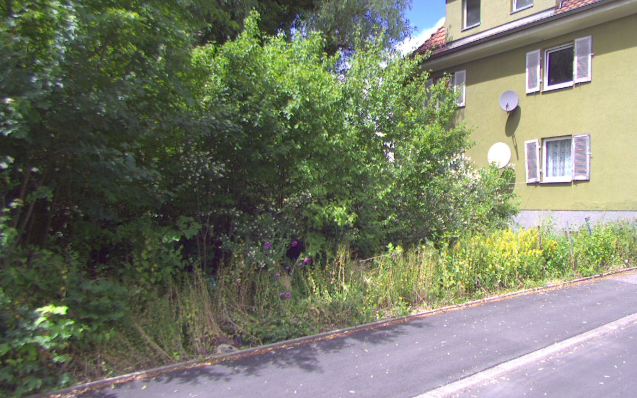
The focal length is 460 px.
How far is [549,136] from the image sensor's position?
13613 millimetres

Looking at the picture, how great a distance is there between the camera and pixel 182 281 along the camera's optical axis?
667 centimetres

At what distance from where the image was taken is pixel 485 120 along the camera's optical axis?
15.4 m

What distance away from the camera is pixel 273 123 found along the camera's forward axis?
5850 millimetres

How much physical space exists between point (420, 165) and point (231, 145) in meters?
3.74

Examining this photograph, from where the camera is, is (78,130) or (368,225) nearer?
(78,130)

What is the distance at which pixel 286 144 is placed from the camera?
6.23 m

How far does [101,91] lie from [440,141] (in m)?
6.06

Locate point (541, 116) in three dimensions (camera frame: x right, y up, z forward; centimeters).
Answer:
(693, 248, 1373)

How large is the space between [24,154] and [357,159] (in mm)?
4120

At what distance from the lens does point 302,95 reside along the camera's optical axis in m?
5.92

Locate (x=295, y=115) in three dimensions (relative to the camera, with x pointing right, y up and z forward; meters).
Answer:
(-0.31, 1.09, 6.28)

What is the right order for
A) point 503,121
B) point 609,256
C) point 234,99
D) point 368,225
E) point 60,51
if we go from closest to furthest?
point 60,51 < point 234,99 < point 368,225 < point 609,256 < point 503,121

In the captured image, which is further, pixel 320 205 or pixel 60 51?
pixel 320 205

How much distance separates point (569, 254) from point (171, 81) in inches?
333

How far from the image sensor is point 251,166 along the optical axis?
20.5ft

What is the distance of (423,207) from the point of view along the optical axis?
8.54m

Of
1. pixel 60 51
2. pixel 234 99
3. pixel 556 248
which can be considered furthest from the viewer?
pixel 556 248

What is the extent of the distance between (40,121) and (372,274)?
4.25 meters

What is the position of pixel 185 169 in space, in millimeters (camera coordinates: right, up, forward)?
(-1572, 335, 5651)

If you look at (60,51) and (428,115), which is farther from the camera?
(428,115)

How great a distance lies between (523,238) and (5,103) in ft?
27.7

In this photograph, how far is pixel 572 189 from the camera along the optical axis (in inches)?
505
